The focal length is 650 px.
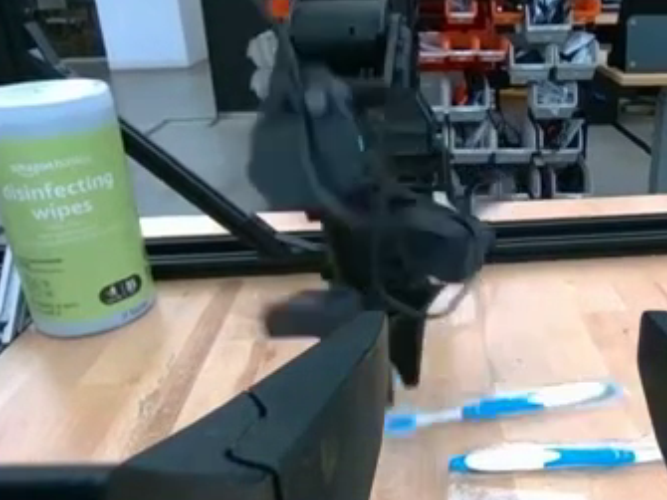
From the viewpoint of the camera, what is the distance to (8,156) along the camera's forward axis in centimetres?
55.2

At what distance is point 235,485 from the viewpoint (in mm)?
53

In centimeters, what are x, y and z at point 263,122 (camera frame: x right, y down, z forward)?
(-3.6, -7.0, 35.9)

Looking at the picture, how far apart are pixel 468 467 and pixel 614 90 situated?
7.091ft

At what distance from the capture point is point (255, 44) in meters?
2.66

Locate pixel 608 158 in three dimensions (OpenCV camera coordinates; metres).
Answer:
(1.521, -0.507, 3.336)

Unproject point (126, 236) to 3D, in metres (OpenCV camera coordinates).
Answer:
(-0.180, -0.013, 0.613)

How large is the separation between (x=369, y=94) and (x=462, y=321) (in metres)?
0.26

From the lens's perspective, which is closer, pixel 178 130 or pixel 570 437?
pixel 570 437

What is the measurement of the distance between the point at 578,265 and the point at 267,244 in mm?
325

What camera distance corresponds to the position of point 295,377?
81mm

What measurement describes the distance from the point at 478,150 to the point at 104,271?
70.48 inches

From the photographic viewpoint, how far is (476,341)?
53.9cm

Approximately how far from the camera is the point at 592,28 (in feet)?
7.07

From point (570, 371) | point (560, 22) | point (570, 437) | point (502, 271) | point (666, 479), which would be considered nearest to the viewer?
point (666, 479)

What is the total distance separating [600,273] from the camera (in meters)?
0.62

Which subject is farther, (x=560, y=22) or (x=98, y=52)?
(x=98, y=52)

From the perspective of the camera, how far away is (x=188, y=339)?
23.41 inches

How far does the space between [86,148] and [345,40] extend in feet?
0.90

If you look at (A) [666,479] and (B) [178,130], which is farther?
(B) [178,130]

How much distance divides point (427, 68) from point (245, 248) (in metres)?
1.62

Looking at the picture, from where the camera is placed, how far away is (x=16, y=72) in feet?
2.06

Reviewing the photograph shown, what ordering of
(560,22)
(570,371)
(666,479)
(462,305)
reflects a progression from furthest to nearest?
(560,22), (462,305), (570,371), (666,479)
